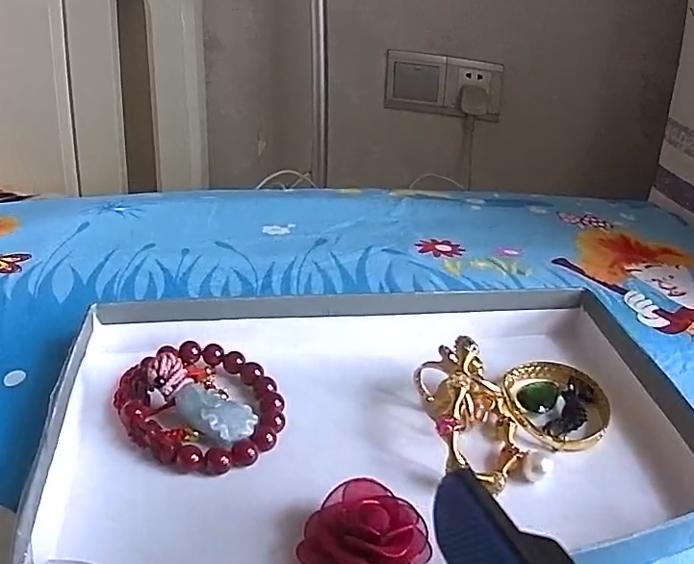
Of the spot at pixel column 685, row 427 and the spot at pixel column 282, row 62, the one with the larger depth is the spot at pixel column 282, row 62.
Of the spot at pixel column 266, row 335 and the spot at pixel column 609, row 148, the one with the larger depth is the spot at pixel column 609, row 148.
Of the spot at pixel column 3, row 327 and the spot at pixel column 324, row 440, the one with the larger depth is the spot at pixel column 3, row 327.
